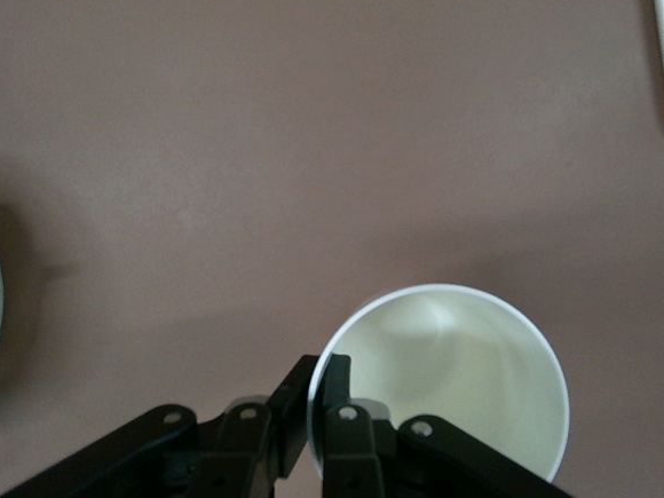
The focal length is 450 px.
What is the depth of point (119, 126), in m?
0.380
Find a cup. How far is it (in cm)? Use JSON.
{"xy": [449, 352], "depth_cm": 20.4}
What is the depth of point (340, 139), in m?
0.386
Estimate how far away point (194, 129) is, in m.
0.382
